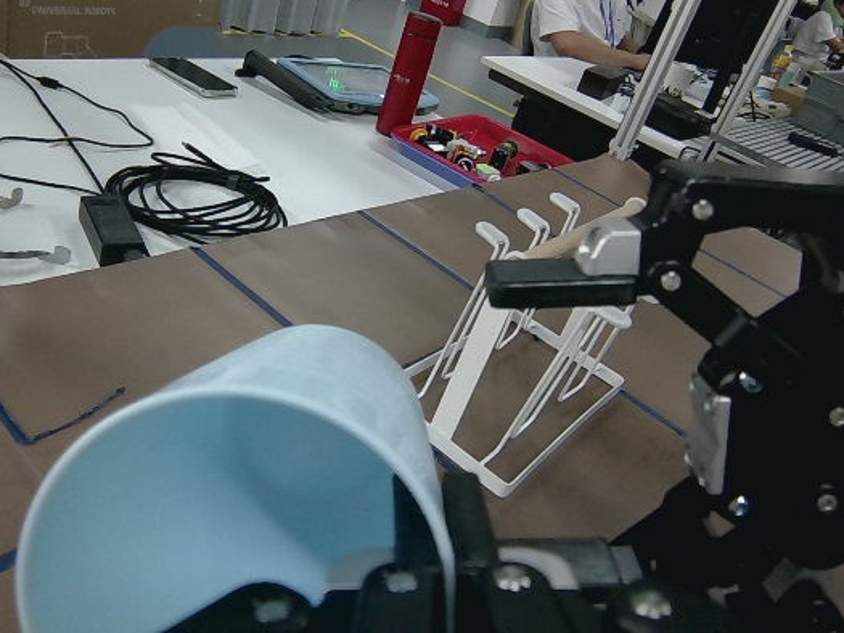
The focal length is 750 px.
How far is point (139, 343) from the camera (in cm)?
59.0
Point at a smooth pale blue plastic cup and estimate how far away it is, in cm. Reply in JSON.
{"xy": [248, 473], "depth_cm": 20.4}
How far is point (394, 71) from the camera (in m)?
1.347
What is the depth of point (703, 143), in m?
1.818
